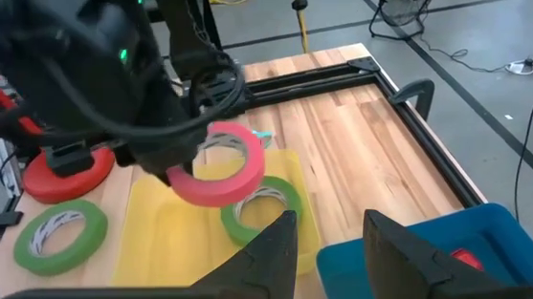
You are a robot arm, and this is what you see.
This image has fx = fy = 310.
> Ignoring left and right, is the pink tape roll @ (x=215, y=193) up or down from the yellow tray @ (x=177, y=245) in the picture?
up
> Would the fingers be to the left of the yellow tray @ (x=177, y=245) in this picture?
no
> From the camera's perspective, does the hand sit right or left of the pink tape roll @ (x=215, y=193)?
right
